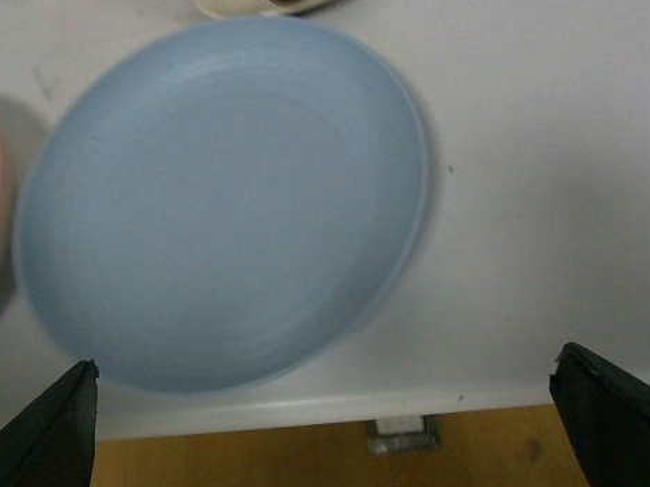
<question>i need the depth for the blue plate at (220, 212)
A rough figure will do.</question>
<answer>The blue plate at (220, 212) sits about 12 inches away.</answer>
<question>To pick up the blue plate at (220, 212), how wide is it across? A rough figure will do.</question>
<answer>It measures about 9 inches.</answer>
